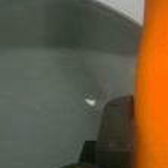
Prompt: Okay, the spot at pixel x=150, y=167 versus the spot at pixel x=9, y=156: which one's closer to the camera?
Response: The spot at pixel x=150, y=167.

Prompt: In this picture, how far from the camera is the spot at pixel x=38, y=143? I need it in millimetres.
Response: 164 millimeters.

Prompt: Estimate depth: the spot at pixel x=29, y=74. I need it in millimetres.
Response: 187 millimeters.

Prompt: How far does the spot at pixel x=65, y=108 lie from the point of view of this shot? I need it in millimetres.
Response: 173 millimeters.

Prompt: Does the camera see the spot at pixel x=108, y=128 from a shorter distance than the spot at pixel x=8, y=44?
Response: Yep.

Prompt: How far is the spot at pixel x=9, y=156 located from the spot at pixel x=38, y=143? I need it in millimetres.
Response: 14 millimeters.

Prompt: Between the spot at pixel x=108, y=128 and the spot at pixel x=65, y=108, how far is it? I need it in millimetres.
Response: 87 millimeters.

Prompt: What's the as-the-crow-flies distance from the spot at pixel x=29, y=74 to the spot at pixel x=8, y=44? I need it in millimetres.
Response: 25 millimeters.

